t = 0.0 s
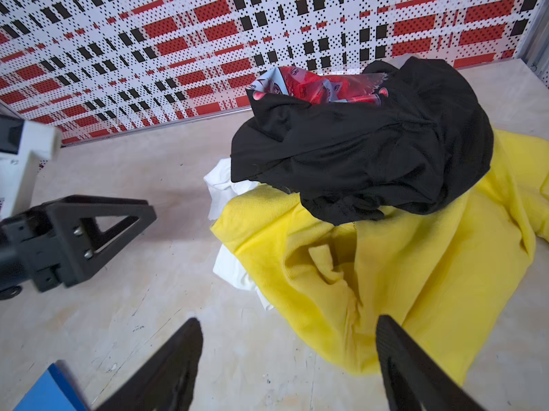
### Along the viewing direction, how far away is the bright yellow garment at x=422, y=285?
18.3 centimeters.

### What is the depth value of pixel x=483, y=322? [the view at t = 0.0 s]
17.3 centimeters.

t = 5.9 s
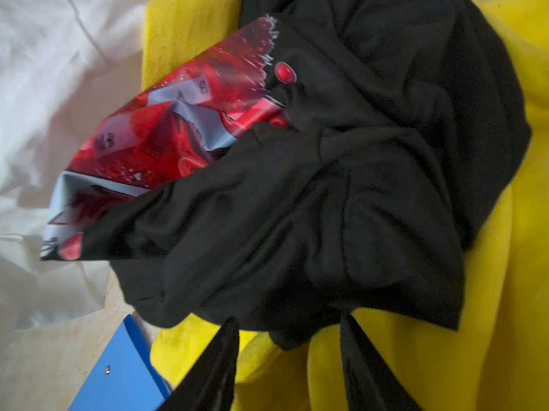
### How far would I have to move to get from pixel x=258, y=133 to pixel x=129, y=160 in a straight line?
7.5 centimeters.

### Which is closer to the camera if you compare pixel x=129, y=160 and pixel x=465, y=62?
Pixel x=465, y=62.

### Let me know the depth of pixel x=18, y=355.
44.8 centimeters.

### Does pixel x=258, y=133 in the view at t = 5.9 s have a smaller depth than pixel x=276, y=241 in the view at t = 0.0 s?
Yes.

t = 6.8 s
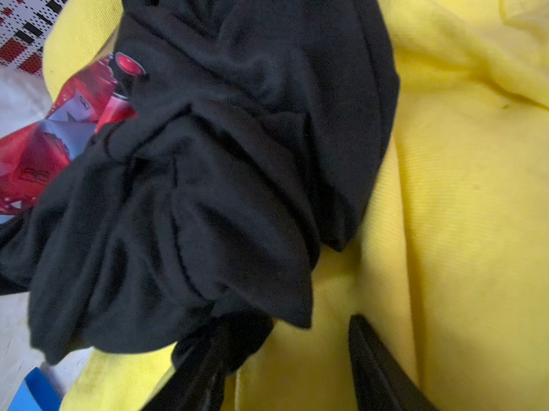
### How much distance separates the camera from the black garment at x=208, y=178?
6.7 centimeters.

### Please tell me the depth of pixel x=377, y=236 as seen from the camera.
8.0 centimeters.

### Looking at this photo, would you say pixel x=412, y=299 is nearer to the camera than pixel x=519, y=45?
Yes.

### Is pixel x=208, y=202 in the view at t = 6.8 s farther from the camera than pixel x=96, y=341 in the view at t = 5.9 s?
No.

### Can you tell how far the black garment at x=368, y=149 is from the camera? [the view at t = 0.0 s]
18.3 centimeters.

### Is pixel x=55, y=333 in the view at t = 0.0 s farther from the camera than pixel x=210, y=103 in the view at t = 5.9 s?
Yes.

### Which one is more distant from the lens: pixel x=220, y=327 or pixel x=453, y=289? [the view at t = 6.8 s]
Pixel x=220, y=327.

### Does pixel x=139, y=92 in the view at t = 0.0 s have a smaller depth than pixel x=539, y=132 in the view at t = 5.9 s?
No.

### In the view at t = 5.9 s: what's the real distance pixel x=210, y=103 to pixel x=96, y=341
36.4 centimeters.

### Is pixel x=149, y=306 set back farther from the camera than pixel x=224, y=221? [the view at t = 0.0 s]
Yes.

